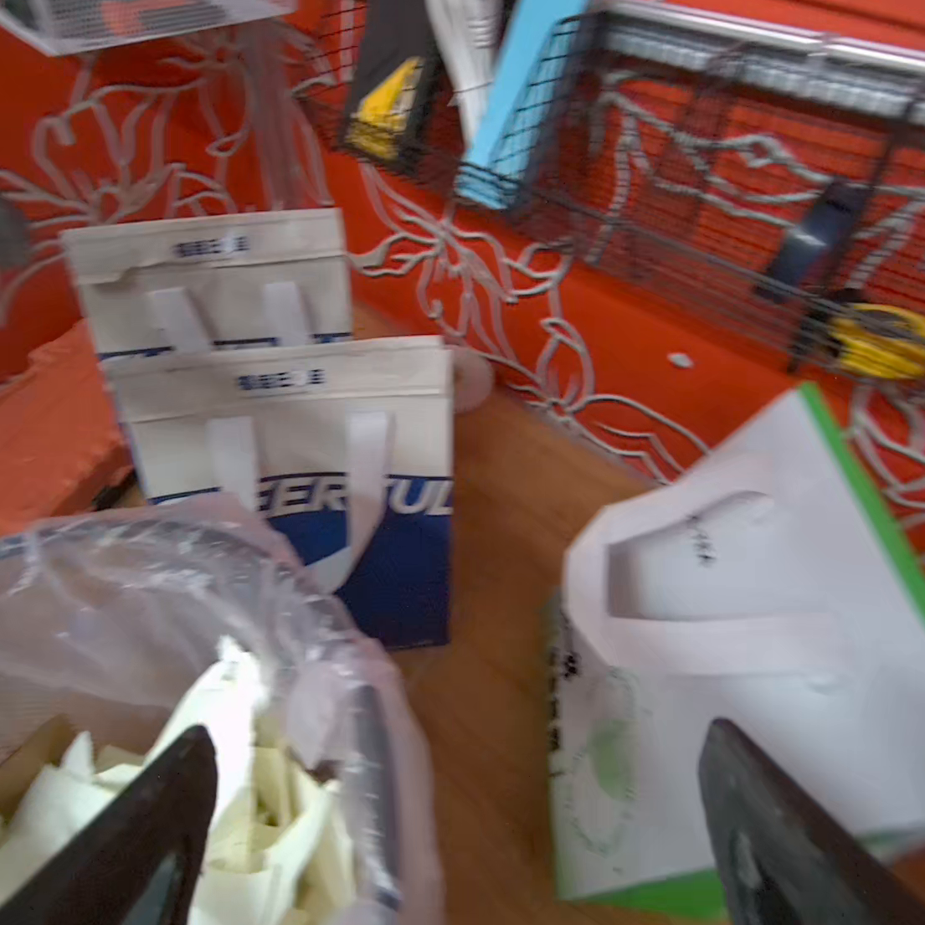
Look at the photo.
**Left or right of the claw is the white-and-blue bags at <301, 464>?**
left

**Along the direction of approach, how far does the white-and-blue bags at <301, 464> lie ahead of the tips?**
0.261 m

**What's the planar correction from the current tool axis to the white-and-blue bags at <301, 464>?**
0.109 m to the left, 0.096 m down

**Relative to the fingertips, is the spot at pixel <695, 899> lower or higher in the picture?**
lower

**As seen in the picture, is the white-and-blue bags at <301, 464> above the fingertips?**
yes

